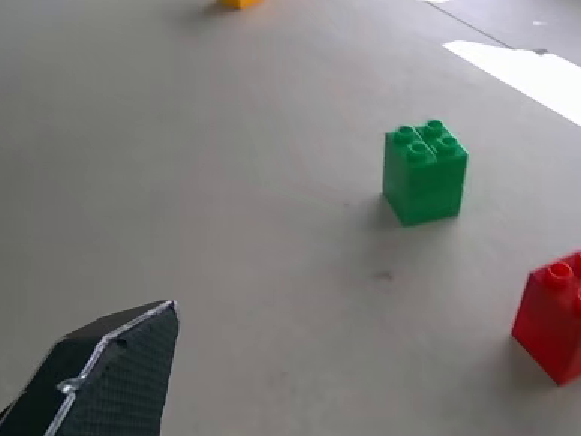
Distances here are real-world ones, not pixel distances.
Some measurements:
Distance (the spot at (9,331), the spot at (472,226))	220 mm
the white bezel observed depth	No white bezel in view
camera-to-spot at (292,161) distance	343 mm
